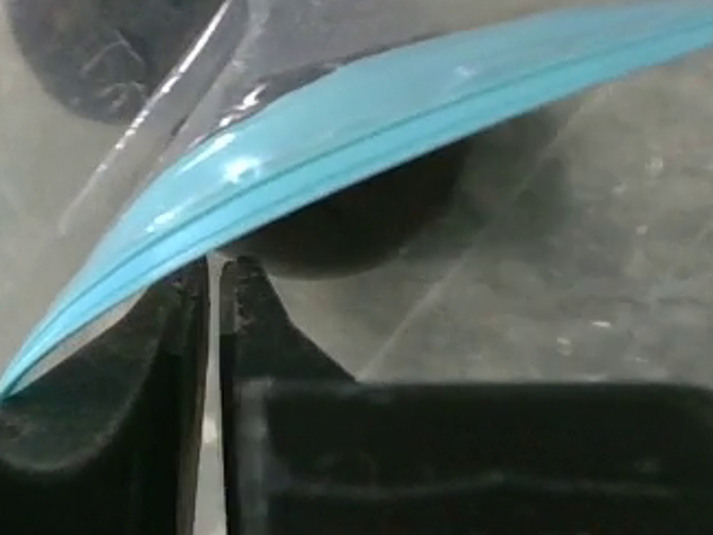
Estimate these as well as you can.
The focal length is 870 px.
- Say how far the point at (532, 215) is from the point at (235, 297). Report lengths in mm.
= 82
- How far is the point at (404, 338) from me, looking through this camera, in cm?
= 19.7
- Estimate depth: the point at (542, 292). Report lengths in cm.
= 17.7
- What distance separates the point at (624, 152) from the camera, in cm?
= 17.0
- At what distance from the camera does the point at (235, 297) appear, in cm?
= 11.8
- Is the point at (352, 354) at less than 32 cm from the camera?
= Yes
